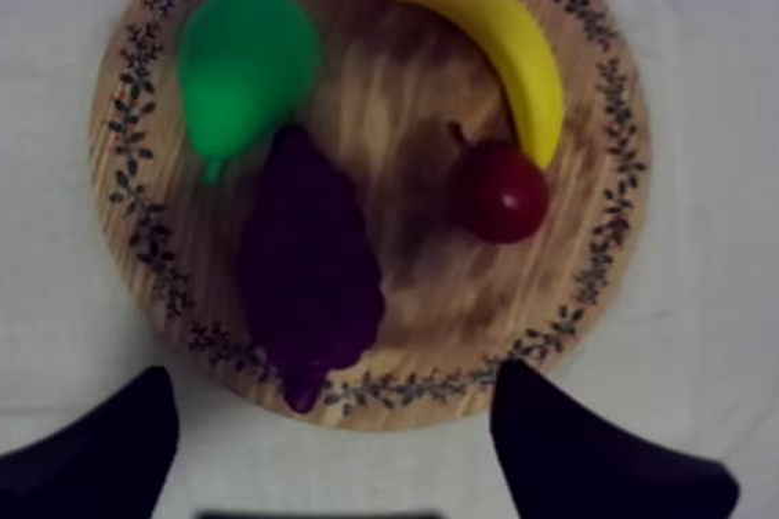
Width of the small red fruit seen at (500, 200) greater than 1in?
yes
Which one is less deep in the scene, the small red fruit seen at (500, 200) or the cloth seen at (687, 365)?
small red fruit
Distance from the round wooden board seen at (488, 302) to the cloth seen at (687, 365) in inches? Just the number.
6.7
